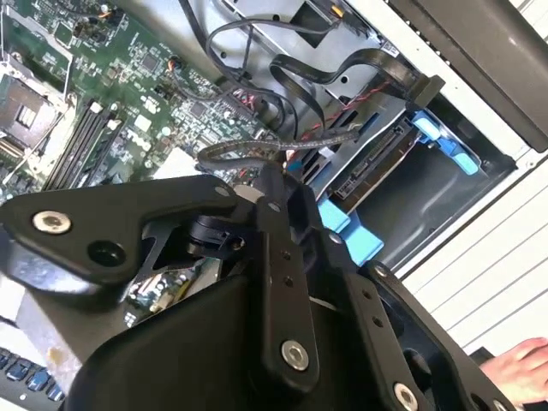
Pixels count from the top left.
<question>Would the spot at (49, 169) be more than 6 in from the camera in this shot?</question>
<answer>Yes.</answer>
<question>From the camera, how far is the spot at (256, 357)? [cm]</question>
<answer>6.5 cm.</answer>
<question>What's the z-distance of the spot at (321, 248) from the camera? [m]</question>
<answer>0.119 m.</answer>
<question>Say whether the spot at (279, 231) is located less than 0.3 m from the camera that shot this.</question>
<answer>Yes.</answer>
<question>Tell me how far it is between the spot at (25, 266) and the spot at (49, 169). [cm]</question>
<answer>35.7 cm.</answer>
